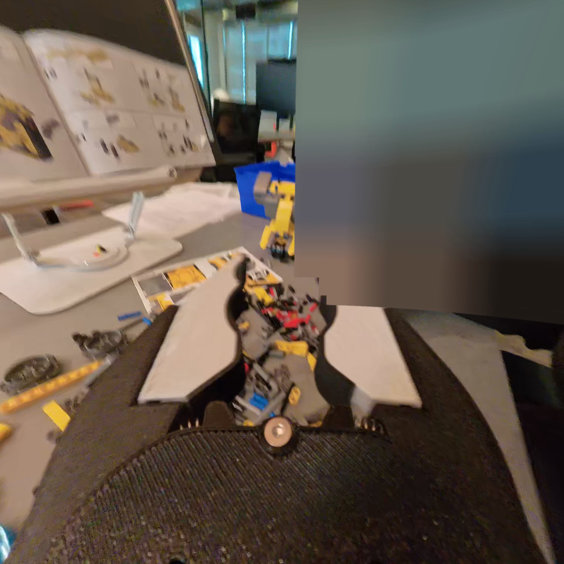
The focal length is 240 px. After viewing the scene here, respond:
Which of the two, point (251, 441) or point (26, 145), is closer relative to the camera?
point (251, 441)

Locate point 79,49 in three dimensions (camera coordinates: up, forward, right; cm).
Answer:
(23.9, 24.3, -20.8)

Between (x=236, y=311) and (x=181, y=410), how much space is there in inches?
1.84

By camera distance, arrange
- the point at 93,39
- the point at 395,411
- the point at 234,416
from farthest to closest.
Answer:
the point at 93,39 > the point at 234,416 > the point at 395,411

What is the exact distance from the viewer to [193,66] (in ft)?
1.162

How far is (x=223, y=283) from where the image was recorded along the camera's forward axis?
0.353 feet

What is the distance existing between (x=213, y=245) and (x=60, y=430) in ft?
1.089

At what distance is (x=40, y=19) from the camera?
0.227 meters

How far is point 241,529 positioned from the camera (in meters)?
0.039

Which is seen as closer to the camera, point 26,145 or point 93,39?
point 26,145

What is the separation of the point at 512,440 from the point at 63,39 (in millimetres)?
568

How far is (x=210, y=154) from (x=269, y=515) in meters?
0.436

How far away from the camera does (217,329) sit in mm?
83

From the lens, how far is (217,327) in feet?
0.275

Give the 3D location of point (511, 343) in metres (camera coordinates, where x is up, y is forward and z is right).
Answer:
(-0.086, 0.334, 0.324)

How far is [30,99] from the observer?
0.226 metres

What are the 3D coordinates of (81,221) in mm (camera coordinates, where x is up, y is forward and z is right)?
(127, 494, -418)

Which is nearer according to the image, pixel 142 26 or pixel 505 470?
pixel 505 470

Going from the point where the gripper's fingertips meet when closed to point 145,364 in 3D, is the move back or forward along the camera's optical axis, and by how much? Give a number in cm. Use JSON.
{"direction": "back", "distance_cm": 8.2}

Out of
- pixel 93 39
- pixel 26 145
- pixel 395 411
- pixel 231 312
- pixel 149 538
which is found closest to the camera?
pixel 149 538

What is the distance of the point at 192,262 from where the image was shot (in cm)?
40.1

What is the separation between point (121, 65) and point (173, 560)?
41.2cm

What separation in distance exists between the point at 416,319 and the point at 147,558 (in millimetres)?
362

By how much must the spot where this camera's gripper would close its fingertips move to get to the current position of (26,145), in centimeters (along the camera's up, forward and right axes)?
(11.6, 7.3, -24.3)

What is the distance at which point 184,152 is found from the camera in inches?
13.52

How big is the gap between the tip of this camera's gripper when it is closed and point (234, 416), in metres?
0.146

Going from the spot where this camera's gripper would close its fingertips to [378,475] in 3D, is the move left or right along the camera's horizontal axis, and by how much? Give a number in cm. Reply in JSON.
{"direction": "right", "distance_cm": 1.9}
